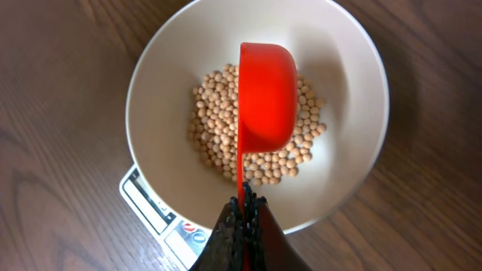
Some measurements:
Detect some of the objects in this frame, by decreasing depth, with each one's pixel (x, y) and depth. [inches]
white digital scale: [184, 241], 9.3 in
white bowl: [328, 47], 6.6 in

